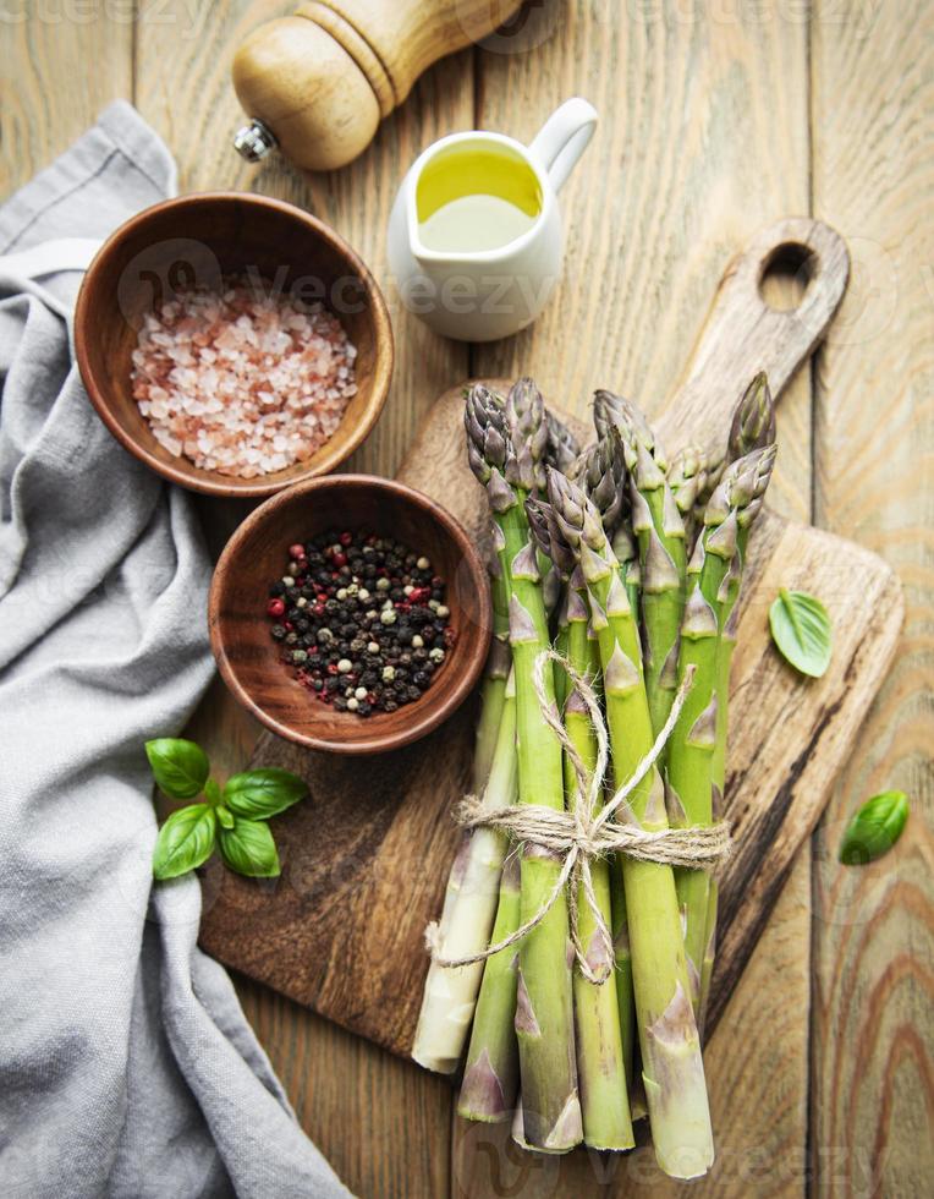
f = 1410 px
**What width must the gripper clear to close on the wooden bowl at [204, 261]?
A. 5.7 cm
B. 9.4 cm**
B.

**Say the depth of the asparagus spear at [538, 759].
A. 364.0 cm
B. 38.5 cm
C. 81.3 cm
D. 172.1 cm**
B.

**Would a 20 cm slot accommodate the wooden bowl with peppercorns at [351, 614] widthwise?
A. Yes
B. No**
A.

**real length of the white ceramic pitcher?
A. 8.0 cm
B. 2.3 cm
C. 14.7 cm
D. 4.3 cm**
A.

